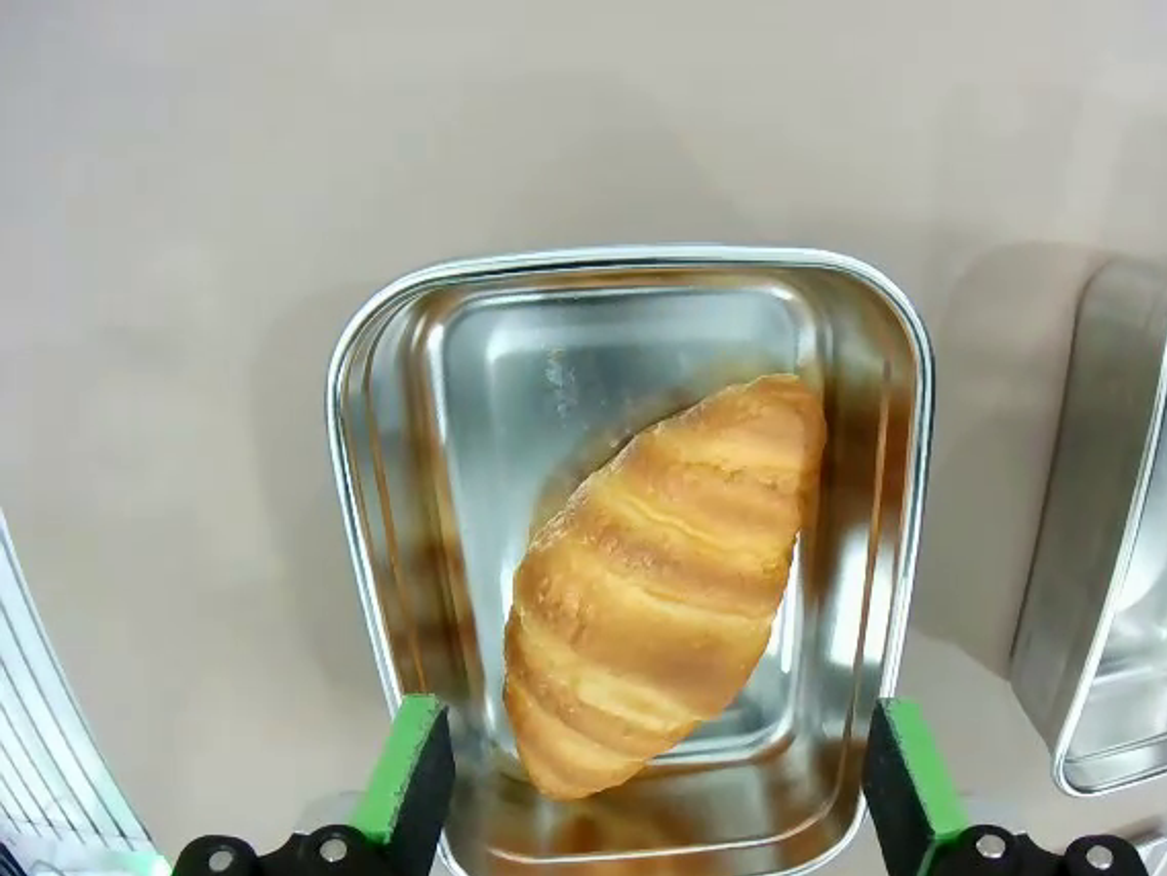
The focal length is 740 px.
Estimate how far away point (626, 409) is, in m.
0.202
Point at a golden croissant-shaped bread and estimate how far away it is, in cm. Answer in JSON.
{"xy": [649, 587], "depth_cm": 17.9}
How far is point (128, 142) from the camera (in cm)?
15.6
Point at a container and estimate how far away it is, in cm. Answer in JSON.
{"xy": [489, 378], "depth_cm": 19.5}
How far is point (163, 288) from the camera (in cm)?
17.5
